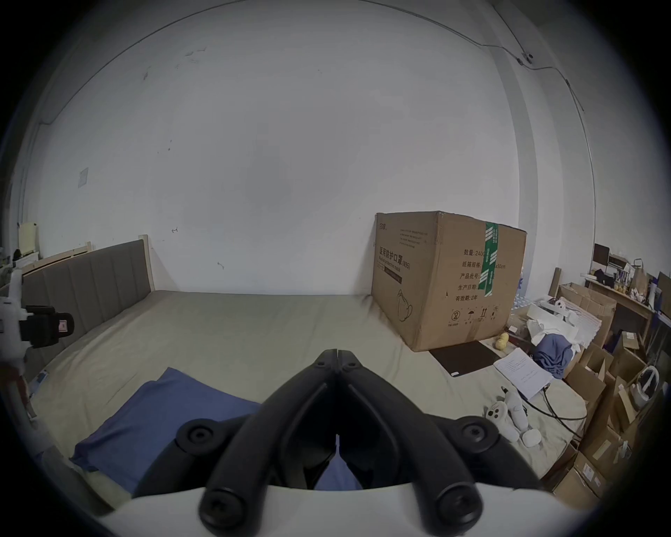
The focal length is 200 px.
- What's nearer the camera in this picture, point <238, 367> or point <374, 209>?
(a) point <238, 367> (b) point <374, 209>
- (a)
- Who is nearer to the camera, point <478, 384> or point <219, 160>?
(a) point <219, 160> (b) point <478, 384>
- (b)
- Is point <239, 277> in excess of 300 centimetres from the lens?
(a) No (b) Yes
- (a)
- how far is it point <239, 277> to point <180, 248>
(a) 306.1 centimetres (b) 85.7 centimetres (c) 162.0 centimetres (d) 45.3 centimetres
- (d)
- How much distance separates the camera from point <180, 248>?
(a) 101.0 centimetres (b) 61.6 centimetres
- (a)
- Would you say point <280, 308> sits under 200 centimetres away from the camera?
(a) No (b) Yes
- (b)
